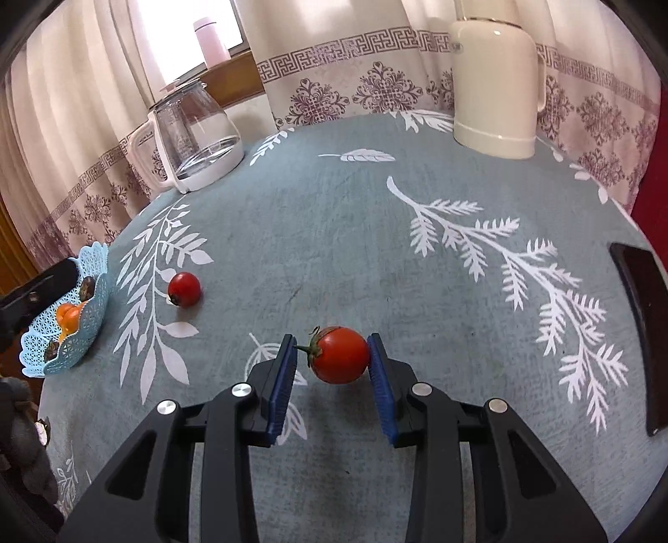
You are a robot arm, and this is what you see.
<question>Is pixel (539, 227) at less than 10 centimetres from the camera? Reply YES or NO.</question>
<answer>NO</answer>
<question>Tell me the distance from the viewpoint to pixel (533, 227). Round it. Don't use digits.</question>
<answer>Sixteen centimetres</answer>
<question>Depth check: which is nearer the camera, pixel (526, 166) or pixel (224, 169)?</question>
<answer>Pixel (526, 166)</answer>
<question>i need the depth for pixel (185, 245)
Round it. Don't use digits.</question>
<answer>Twenty-six centimetres</answer>
<question>How much greater is the camera distance to pixel (419, 133) than to pixel (378, 438)? Round it. Don't use digits.</question>
<answer>Twenty-two centimetres</answer>
<question>Distance between pixel (378, 438) and pixel (185, 245) please
Round it. Don't use digits.</question>
<answer>Twenty-seven centimetres</answer>
<question>Give me the direct distance from pixel (533, 227) to pixel (419, 133). Round it. Don't use digits.</question>
<answer>Twenty-four centimetres</answer>
